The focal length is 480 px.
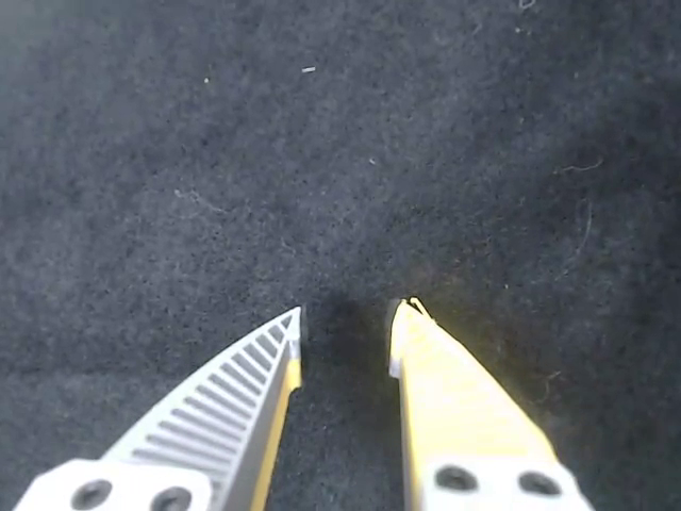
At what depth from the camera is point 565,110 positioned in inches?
4.68

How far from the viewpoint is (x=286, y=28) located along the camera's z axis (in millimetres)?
120

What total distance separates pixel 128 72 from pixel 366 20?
6.2 centimetres

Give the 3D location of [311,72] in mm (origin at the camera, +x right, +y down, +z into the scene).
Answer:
(-4, -44, 121)

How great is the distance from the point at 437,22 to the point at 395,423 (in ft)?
0.33

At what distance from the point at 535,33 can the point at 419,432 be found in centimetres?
9.6

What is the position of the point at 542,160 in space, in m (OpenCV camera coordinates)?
(0.053, -0.022, 0.120)

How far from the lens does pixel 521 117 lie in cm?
11.9

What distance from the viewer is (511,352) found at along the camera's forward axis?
0.414 feet

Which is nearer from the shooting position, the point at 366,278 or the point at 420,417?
the point at 420,417

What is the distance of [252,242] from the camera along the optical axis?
12.7cm

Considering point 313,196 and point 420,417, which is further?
point 313,196

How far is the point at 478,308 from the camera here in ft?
0.41

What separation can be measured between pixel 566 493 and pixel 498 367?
59 millimetres

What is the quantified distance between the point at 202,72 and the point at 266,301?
2.40 inches

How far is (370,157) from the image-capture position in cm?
12.1

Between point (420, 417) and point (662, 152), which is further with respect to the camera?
point (662, 152)

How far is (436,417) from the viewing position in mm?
86

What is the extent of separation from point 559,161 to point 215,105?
87 mm

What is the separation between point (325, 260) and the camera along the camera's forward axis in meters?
0.12

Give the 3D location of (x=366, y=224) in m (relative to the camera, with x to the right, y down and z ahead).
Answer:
(0.010, -0.006, 0.123)
